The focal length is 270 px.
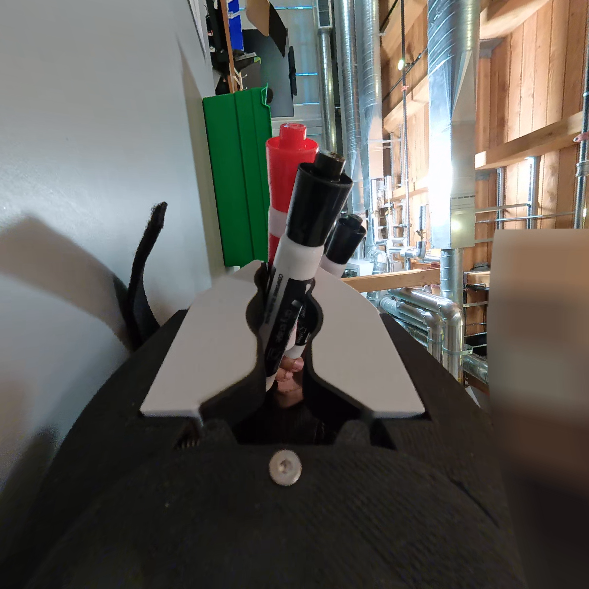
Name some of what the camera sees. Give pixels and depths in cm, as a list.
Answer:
- black marker (301,241): 9.1 cm
- red marker (286,171): 9.4 cm

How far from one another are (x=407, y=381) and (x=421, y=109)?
201.16 inches

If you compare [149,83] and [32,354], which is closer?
[32,354]

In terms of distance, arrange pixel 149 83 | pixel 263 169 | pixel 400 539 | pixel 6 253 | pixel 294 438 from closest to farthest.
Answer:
1. pixel 400 539
2. pixel 6 253
3. pixel 149 83
4. pixel 294 438
5. pixel 263 169

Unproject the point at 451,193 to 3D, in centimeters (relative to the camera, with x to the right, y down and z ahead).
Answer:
(149.2, -96.1, 254.2)

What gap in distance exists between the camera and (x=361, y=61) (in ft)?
14.245

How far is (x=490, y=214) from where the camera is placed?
3.045 meters

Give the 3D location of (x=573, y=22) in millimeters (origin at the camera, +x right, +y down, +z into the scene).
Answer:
(2223, -2170, 2096)

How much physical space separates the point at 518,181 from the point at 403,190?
166.5 cm

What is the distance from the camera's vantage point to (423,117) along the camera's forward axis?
389.3 cm

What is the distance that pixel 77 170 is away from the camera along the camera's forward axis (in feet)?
0.306

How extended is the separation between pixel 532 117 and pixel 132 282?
12.149ft

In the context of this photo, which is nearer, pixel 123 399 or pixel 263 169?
pixel 123 399

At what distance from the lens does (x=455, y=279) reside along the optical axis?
2766 millimetres

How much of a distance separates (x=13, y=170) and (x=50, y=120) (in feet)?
0.091

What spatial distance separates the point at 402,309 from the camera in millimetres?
3373

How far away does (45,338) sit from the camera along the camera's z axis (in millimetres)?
73

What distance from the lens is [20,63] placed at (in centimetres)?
7.2
